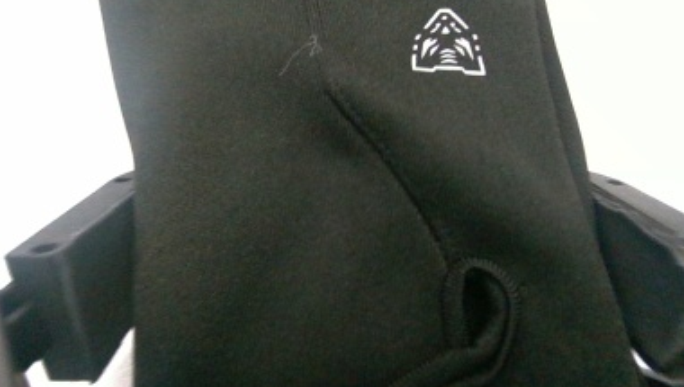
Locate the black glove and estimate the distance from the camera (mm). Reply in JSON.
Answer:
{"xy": [351, 198], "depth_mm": 71}

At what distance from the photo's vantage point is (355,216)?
7.0 centimetres

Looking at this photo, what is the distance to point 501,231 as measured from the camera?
68 millimetres

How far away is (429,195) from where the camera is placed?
0.070 m

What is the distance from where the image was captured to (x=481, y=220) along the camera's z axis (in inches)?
2.70

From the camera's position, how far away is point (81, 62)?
0.113m

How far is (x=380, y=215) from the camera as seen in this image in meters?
0.070

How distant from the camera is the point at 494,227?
69 mm
